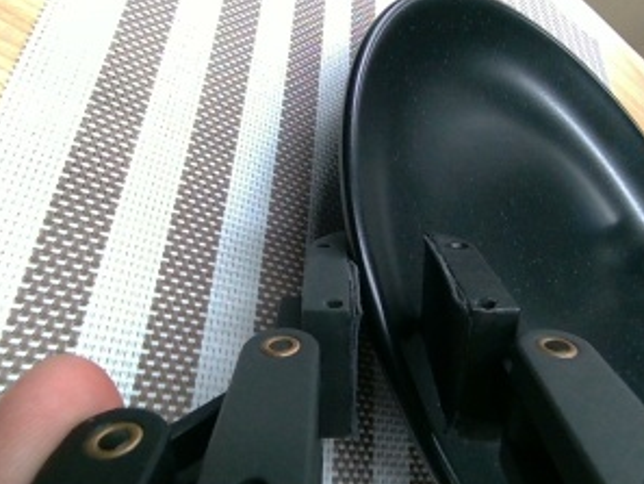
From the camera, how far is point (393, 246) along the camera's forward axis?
11.6 centimetres

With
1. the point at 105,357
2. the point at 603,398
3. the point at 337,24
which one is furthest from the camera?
the point at 337,24

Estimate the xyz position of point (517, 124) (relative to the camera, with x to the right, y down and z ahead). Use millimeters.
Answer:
(82, -49, 193)

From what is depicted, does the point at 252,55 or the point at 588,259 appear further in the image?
the point at 588,259

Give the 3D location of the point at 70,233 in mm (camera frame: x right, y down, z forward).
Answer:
(-49, -2, 94)

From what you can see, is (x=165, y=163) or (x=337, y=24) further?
(x=337, y=24)

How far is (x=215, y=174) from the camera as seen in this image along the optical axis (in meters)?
0.116

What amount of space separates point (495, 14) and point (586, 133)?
0.238ft

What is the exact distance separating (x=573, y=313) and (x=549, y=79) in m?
0.101

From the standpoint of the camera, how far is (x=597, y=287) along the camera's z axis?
183mm

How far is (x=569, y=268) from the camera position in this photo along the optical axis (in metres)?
0.179

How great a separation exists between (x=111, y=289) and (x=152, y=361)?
0.016 m

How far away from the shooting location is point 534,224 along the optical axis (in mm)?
179

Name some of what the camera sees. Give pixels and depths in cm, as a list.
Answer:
- black plate [541,194]: 18.8 cm

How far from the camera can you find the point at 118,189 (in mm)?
102

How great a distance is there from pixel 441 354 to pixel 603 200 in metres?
0.167

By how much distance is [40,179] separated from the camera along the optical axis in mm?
94

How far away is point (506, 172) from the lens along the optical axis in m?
0.181
